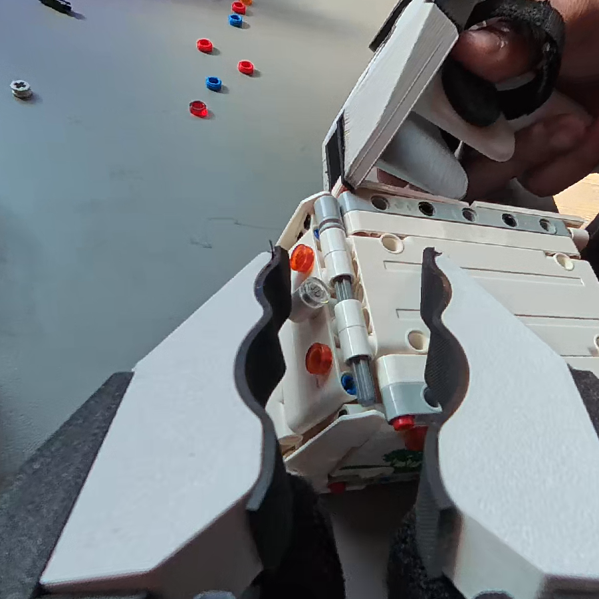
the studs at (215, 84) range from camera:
28.1 cm
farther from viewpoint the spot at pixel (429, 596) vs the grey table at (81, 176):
The grey table at (81, 176)
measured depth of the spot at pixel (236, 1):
33.2 cm
